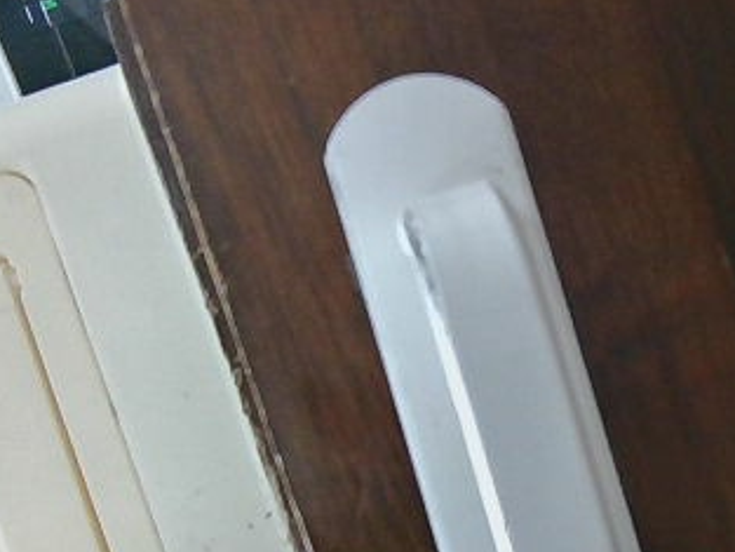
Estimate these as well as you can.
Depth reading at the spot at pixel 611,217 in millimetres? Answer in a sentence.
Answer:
From the lens, the spot at pixel 611,217 is about 173 mm away.
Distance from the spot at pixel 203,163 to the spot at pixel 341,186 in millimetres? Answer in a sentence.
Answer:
As the crow flies, the spot at pixel 341,186 to the spot at pixel 203,163 is 26 mm.
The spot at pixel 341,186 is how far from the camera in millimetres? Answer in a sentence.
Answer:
Measured from the camera, the spot at pixel 341,186 is 164 mm away.
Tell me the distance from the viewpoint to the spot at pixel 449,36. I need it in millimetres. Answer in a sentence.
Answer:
From the look of it, the spot at pixel 449,36 is 177 mm from the camera.
